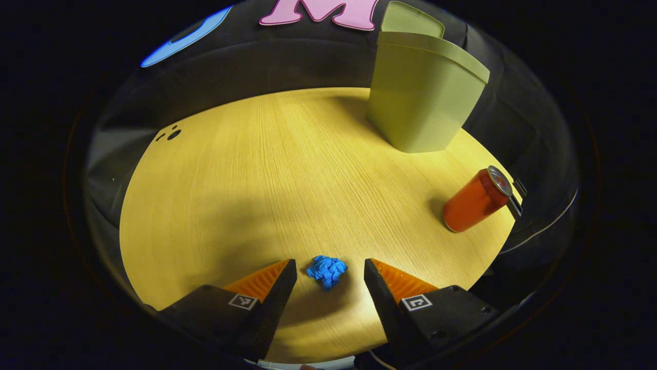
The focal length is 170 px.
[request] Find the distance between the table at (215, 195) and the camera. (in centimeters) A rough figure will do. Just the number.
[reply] 19
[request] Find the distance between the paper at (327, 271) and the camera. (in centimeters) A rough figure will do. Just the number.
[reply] 14
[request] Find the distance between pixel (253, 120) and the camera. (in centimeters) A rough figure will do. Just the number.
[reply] 32
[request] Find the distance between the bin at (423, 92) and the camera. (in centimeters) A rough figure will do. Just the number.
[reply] 19
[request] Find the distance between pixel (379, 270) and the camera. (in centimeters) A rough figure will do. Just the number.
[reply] 11
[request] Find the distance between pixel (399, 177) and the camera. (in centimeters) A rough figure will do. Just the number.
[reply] 25
